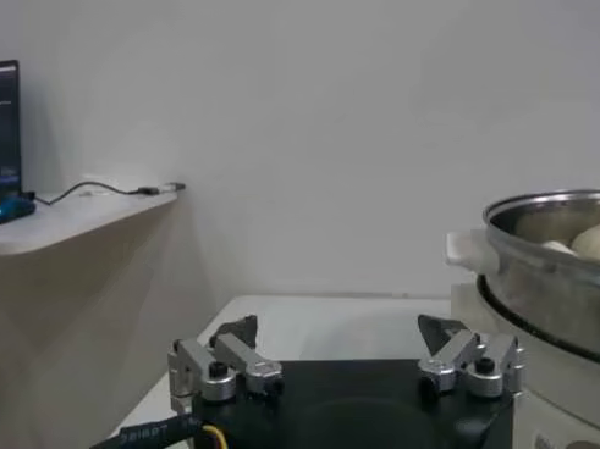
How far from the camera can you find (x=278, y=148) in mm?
719

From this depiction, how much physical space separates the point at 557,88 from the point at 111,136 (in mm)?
785

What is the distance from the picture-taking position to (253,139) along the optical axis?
2.384ft

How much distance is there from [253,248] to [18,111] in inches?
21.26

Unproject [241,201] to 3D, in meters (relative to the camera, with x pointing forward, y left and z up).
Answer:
(0.763, 0.110, 0.042)

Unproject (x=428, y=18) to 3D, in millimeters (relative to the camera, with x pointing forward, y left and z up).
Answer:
(603, -196, 314)

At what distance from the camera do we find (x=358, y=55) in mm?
644

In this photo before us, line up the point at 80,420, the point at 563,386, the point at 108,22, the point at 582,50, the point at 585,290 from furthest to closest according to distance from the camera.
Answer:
the point at 80,420 → the point at 108,22 → the point at 582,50 → the point at 563,386 → the point at 585,290

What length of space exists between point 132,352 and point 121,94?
559 millimetres

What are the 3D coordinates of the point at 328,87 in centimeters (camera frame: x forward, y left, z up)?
(66.9, -4.7, 22.9)

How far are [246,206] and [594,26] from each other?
2.015 ft

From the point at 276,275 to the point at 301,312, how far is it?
0.112m

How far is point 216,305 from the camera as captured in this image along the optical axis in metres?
0.835

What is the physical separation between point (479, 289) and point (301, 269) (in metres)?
0.427

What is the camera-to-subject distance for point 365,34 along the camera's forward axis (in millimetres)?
633

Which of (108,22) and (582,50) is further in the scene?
(108,22)

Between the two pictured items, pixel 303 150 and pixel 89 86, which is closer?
pixel 303 150

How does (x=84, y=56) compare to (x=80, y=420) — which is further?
(x=80, y=420)

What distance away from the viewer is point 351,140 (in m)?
0.681

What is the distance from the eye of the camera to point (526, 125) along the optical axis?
0.603 metres

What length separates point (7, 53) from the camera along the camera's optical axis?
2.666ft

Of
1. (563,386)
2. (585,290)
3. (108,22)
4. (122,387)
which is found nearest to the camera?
(585,290)

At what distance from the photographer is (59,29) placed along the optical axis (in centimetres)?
77.2
